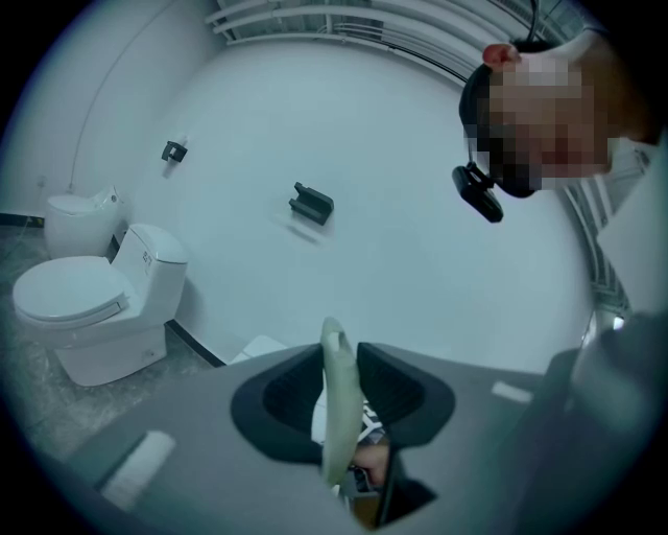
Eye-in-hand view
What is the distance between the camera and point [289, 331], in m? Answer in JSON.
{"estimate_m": 0.684}
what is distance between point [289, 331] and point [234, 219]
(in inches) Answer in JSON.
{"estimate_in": 23.7}
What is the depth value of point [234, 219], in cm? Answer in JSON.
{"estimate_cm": 67.2}
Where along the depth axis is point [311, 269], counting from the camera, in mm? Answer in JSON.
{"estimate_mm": 671}
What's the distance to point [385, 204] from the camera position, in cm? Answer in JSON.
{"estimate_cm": 64.8}
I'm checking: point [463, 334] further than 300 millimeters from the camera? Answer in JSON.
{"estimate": true}
